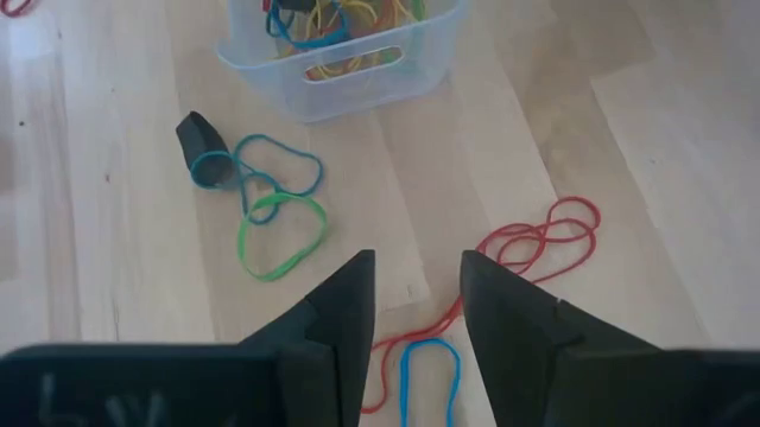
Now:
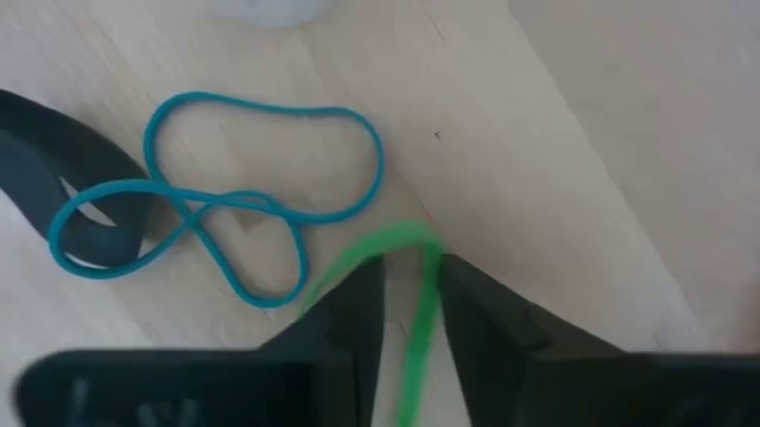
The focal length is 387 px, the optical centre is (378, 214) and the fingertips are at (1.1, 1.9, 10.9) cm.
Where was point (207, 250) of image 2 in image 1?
[240, 194]
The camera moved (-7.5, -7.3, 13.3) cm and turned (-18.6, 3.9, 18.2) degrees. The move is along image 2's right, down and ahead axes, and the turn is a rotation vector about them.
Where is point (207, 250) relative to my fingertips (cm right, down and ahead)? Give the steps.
In image 1: (240, 194)
Lens distortion: small
Without the rotation = (240, 194) rotated by (18.6, -3.9, -18.2) degrees = (181, 115)
Parallax in y = 115 - 250 = -135 px
Pixels from centre = 115 - 214 = -99 px
Depth = (focal length * move down - pixels from centre * move ahead) / parallax = (387 * (-7.3) - (-99) * 13.3) / (-135) = (-2825.1 - (-1316.7)) / (-135) = -1508.4 / (-135) = 11.2 cm
Right of the camera = (x - centre x) * depth / focal length = (207 - 378) * 11.2 / 387 = -4.9 cm
Down from the camera = (y - centre y) * depth / focal length = (250 - 214) * 11.2 / 387 = 1.0 cm
From the fingertips = (right, down, depth) - fingertips = (-4.9, 1.0, 11.2) - (1.1, 1.9, 10.9) = (-6.0, -0.9, 0.3) cm
If I closed now, would that point be between the fingertips? no
